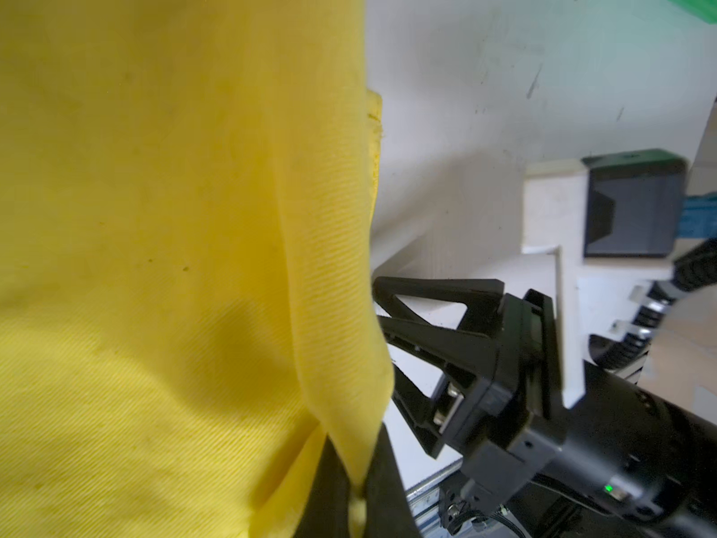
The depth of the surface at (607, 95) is 25 cm.
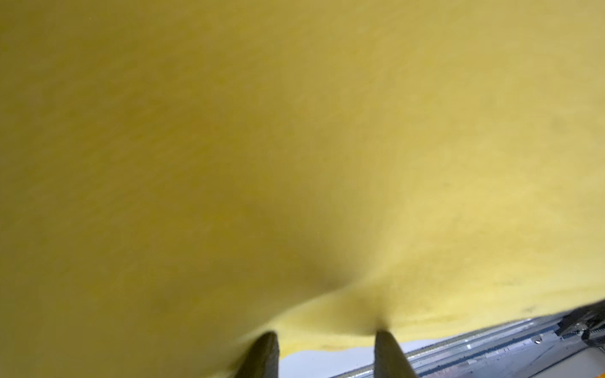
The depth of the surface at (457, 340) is 25 cm.
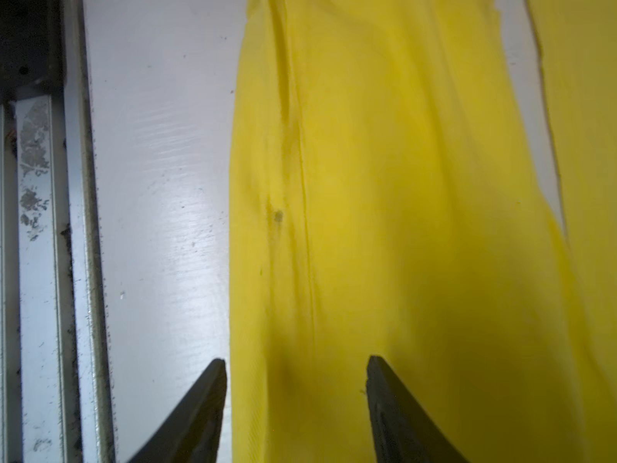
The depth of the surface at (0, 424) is 13 cm.
